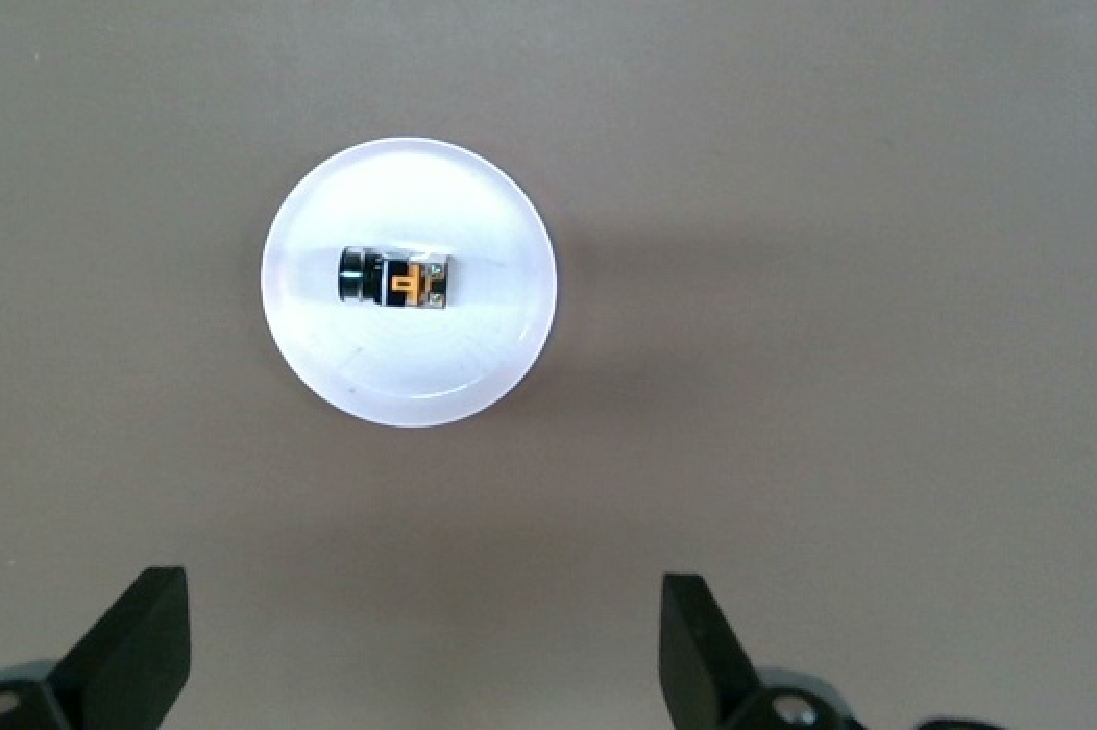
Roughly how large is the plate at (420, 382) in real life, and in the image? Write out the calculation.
Physical size: about 18.7 cm
Edges: (261, 282), (557, 282)
Size in the image = 557 - 261 = 296 px
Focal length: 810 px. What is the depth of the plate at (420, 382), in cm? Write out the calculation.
Distance from the camera = focal length * physical size / size in the image = 810 * 18.7 / 296 = 51.2 cm
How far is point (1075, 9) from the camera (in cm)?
48.4
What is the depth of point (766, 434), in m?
0.542
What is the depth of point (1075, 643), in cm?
56.4
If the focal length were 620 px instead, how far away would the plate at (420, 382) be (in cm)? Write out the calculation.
Distance from the camera = focal length * physical size / size in the image = 620 * 18.7 / 296 = 39.2 cm
